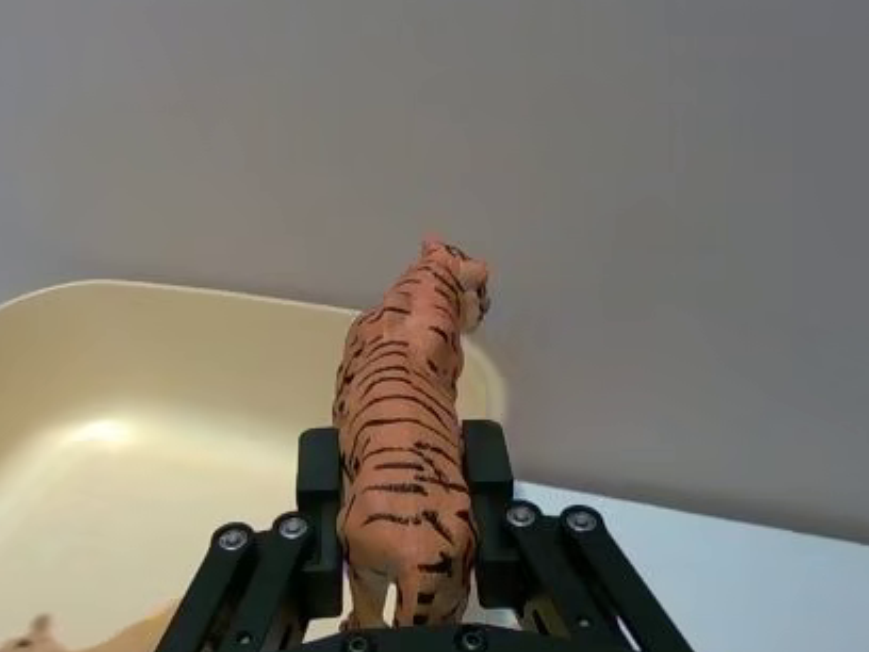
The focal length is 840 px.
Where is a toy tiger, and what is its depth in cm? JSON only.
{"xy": [405, 395], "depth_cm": 16.5}
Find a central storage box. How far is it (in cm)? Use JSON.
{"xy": [24, 320], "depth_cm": 39.3}
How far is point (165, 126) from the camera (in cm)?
35.3
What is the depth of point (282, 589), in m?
0.138
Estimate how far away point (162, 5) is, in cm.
32.3
